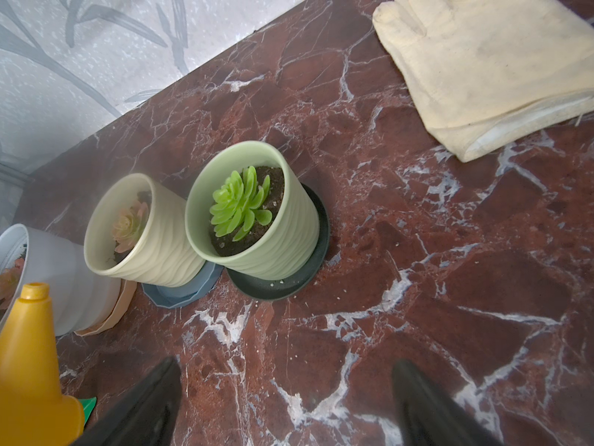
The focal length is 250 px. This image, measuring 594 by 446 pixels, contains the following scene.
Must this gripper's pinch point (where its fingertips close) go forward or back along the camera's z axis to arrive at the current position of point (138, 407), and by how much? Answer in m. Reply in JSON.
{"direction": "back", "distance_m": 0.029}

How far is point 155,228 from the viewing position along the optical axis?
0.23m

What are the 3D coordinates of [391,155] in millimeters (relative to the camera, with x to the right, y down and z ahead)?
(98, -66, 270)

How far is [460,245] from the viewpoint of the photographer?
0.22 meters

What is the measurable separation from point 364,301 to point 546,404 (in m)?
0.13

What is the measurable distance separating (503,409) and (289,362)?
16.2 centimetres

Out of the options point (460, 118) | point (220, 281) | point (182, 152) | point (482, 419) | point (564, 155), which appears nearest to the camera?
point (482, 419)

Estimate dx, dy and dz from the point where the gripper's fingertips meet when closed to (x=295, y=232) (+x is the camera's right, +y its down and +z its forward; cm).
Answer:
(0.2, -4.4, 11.2)

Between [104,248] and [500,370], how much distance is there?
1.245 feet

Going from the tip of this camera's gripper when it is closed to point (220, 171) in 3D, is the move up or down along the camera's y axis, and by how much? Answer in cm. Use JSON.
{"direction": "up", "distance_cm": 9.6}

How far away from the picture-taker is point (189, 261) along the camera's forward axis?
0.28 meters

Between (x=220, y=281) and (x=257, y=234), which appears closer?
(x=257, y=234)

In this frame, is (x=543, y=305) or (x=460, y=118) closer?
(x=543, y=305)

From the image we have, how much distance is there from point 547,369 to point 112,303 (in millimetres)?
458

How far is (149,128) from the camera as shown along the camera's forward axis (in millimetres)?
473

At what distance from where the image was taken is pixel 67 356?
0.36 metres

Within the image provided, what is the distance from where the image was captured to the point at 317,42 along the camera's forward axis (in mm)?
369

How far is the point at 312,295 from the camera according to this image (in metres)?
0.25

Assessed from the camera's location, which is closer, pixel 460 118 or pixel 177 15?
pixel 460 118

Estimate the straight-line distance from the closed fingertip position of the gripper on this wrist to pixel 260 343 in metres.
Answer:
0.18

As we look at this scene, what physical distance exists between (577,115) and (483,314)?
173mm

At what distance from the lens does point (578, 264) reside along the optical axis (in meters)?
0.19

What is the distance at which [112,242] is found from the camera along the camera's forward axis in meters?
0.28

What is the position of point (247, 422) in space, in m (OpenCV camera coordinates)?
(-0.049, 0.178, 0.237)

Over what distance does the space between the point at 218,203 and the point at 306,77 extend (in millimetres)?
234

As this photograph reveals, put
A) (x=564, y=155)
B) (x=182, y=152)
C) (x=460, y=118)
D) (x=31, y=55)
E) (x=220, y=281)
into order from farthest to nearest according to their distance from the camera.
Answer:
(x=31, y=55), (x=182, y=152), (x=220, y=281), (x=460, y=118), (x=564, y=155)

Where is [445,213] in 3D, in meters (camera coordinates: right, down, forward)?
(0.133, -0.008, 0.233)
